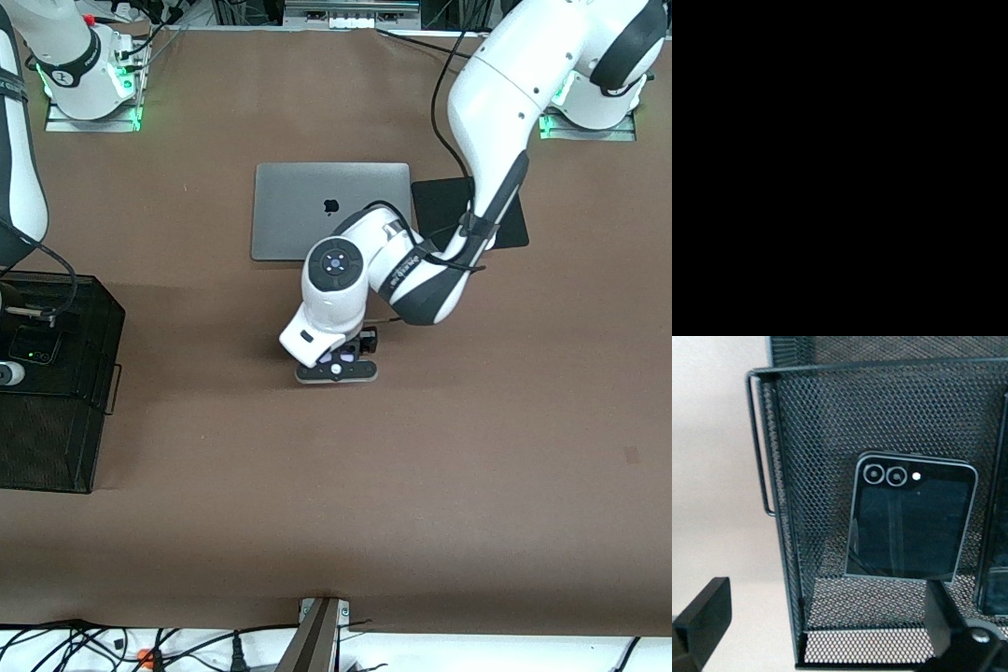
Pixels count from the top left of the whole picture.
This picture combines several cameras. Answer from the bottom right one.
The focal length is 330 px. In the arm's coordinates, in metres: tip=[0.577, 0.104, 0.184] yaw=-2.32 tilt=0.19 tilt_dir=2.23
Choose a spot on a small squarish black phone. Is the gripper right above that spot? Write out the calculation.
Small squarish black phone: at (910, 517)
Going straight down, the gripper lands at: (839, 524)
Gap right in the image ~ 0.046 m
Gap up in the image ~ 0.012 m
Image right, in the arm's axes = (cos(yaw), sin(yaw)) = (cos(-2.32), sin(-2.32)) = (-0.681, -0.732)
Image up, in the arm's axes = (-sin(yaw), cos(yaw)) = (0.732, -0.681)
Move = gap right * image right + gap up * image up = 0.046 * (-0.681, -0.732) + 0.012 * (0.732, -0.681) = (-0.023, -0.042) m
Target = tip + move = (0.577, 0.104) + (-0.023, -0.042) = (0.554, 0.062) m
Distance to move = sqrt((-0.023)**2 + (-0.042)**2) = 0.048 m
Lined up (within 0.02 m)? 0.048 >= 0.02, so no
